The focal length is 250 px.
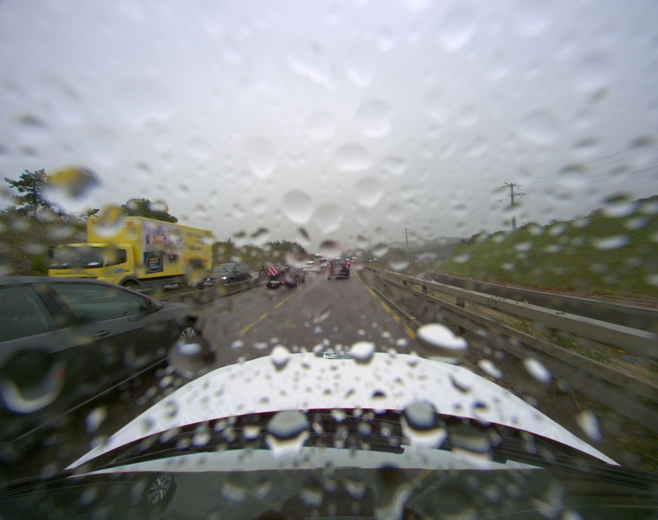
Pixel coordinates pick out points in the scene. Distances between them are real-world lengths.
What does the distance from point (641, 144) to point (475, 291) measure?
8.91 feet

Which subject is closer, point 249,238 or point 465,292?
point 465,292

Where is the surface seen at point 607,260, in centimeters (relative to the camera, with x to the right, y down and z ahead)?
(190, 2, 171)

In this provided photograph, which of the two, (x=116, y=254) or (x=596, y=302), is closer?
(x=596, y=302)

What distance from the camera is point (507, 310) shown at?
326 cm

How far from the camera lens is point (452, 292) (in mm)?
4795

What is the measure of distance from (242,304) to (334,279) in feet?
25.9

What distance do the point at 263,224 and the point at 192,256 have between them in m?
6.02

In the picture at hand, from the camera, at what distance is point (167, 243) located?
13.2 meters

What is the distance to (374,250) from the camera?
79.1 feet

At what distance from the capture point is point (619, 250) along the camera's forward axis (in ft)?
5.75

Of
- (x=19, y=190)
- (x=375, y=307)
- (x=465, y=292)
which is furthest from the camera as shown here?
(x=19, y=190)

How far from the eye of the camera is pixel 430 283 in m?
5.89

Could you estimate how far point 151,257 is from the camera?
12279 mm

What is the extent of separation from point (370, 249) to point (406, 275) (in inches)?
624

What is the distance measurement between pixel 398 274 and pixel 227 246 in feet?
173

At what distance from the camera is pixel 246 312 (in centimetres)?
1214

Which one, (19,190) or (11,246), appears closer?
(11,246)

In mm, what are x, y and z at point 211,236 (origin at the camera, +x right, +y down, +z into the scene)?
(-8725, -1602, 17638)

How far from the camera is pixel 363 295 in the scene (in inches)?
409

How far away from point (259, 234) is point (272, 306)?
17.3 ft

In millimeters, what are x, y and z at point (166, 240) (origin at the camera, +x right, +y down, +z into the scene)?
(-8892, -932, 13140)

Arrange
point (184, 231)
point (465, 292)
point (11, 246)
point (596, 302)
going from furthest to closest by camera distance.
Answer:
point (11, 246) → point (184, 231) → point (465, 292) → point (596, 302)
